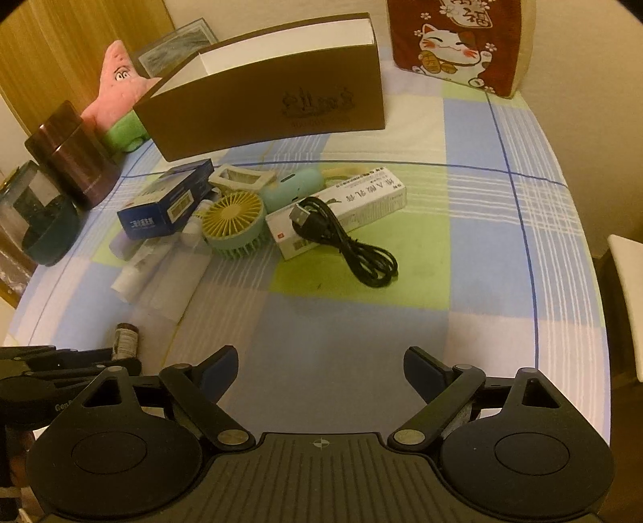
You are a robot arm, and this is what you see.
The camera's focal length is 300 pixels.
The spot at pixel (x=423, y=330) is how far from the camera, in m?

The depth is 0.209 meters.

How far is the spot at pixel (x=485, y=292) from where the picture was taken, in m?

The spot at pixel (x=485, y=292) sits about 0.212 meters away.

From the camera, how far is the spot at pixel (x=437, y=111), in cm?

35.4 centimeters or so.

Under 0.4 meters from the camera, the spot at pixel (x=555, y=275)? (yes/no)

yes

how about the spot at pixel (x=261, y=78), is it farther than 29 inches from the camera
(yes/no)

no

